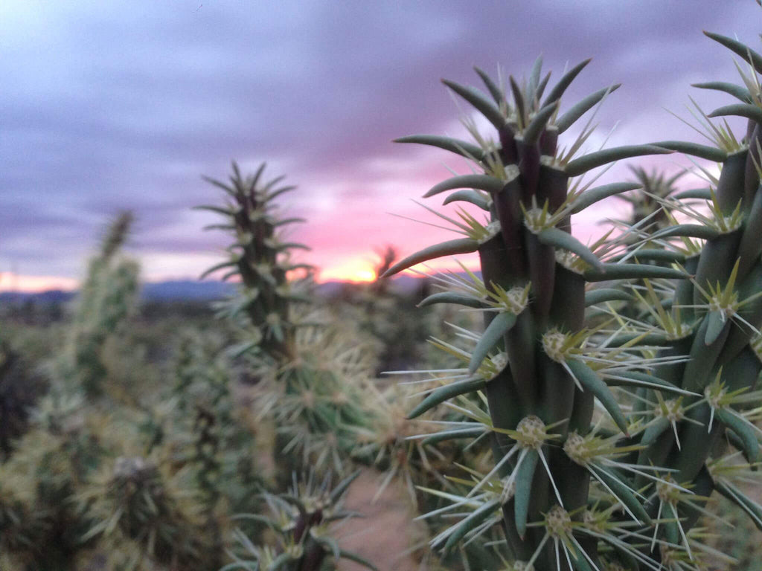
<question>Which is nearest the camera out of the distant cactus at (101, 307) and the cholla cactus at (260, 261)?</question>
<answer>Going with the cholla cactus.</answer>
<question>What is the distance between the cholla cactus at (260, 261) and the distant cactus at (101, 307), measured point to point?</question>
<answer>They're about 34.6 centimetres apart.</answer>
